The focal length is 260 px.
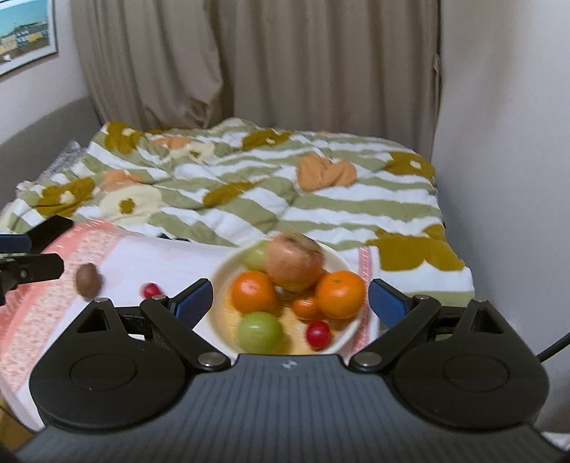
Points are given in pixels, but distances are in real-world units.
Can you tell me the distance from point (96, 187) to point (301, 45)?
1.188 metres

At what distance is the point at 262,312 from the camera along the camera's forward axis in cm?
27.7

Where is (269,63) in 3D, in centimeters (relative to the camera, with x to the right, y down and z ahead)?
(-10.0, -82.1, 122.8)

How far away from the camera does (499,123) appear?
56.2 cm

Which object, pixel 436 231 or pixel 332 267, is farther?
pixel 436 231

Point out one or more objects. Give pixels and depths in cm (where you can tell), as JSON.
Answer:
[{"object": "cream plate", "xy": [333, 265]}, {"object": "big red-yellow apple", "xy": [293, 261], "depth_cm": 28.2}, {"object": "white wall", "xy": [506, 142], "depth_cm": 54.3}, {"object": "brown kiwi", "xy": [86, 280], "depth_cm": 33.3}, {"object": "cherry tomato", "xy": [318, 333], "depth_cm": 27.7}]

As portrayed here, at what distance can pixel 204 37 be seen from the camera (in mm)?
1057

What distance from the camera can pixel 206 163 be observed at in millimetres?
1087

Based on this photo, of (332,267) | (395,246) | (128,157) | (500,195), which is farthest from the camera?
(128,157)

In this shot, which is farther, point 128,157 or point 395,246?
point 128,157

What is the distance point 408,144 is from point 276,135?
72.7 centimetres

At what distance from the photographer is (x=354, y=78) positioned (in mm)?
1185

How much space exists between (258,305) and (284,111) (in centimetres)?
130.5

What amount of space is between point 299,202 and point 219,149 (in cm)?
52.2

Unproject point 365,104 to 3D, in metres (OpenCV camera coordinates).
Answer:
(0.403, -0.600, 1.268)

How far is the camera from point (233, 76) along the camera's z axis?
126.1 centimetres

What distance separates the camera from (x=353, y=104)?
1.283 metres

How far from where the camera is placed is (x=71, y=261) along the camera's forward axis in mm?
405
